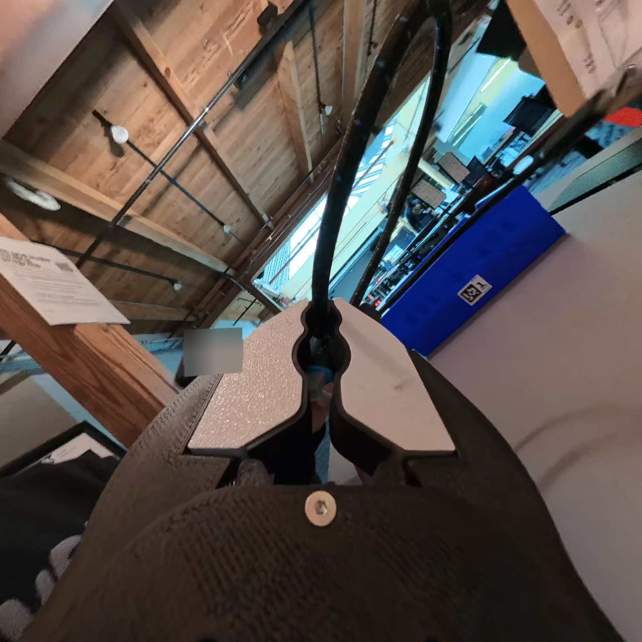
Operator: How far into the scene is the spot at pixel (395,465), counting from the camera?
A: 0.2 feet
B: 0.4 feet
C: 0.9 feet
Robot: A
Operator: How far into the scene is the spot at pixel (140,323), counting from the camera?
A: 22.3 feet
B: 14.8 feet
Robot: B
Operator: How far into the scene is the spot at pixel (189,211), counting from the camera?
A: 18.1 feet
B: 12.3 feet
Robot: B
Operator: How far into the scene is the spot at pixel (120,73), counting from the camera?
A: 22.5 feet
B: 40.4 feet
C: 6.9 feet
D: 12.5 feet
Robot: C
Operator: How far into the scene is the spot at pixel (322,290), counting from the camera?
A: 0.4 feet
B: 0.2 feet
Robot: A
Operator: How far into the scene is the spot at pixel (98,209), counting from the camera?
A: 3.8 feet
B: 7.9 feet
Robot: B
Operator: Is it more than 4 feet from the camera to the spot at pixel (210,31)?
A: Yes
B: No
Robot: A
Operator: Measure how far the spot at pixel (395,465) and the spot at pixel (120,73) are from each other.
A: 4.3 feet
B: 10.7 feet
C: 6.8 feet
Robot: B
